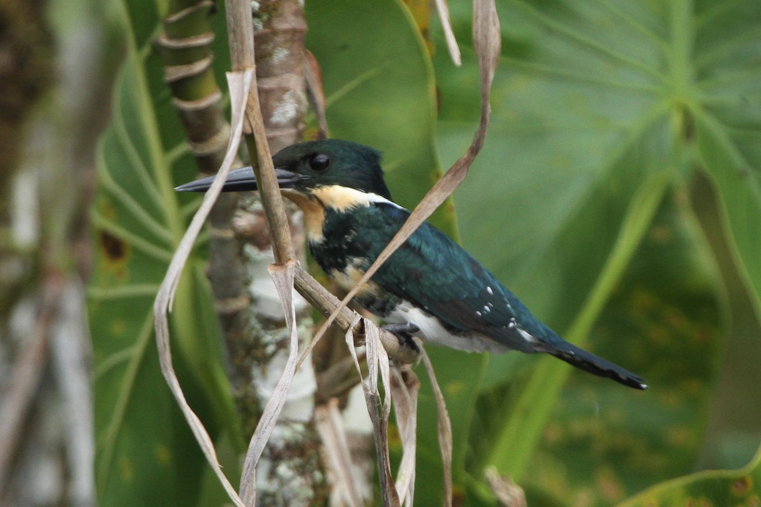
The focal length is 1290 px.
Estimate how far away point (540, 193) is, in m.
0.624
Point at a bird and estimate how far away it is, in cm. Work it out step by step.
Location: (415, 268)
Edges: (236, 170), (643, 386)
Apparent size = √((643 − 236)² + (386 − 170)²) = 461 px
Real size ≈ 17.5 cm
Distance = focal length × real size ÷ apparent size = 1290 × 17.5 ÷ 461 = 49.0 cm
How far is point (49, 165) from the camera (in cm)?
63.7
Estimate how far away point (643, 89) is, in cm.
65.3
